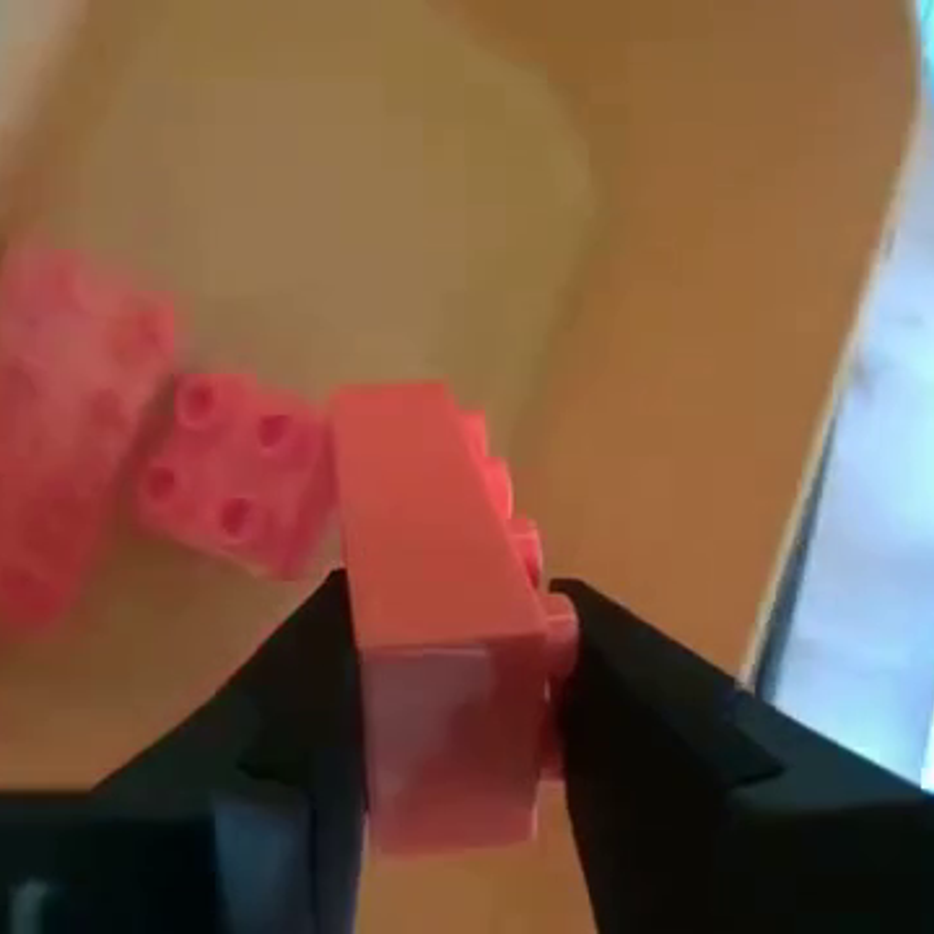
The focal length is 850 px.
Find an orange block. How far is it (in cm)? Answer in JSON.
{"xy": [421, 494], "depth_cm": 10.9}
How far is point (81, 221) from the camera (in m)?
0.17
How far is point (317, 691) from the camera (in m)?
0.07
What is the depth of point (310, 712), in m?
0.07
